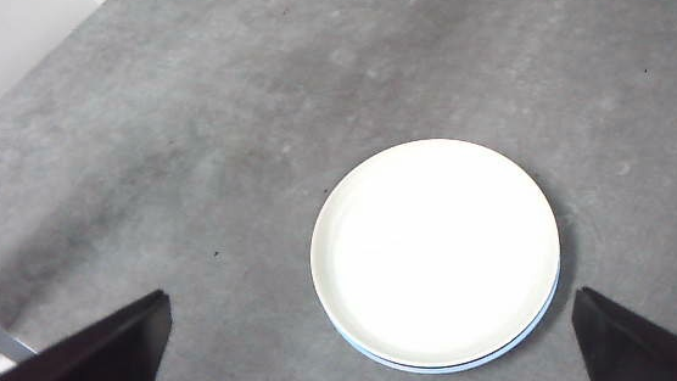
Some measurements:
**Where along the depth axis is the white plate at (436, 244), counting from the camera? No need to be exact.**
48 centimeters

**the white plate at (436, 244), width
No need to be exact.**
20 centimeters

